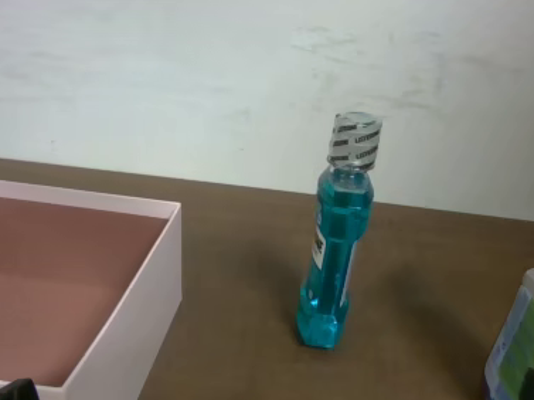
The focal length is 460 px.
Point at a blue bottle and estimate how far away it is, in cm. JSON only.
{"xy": [343, 186], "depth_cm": 29.9}
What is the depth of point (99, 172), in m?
0.64
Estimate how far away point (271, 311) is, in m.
0.40
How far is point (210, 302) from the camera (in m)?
0.40
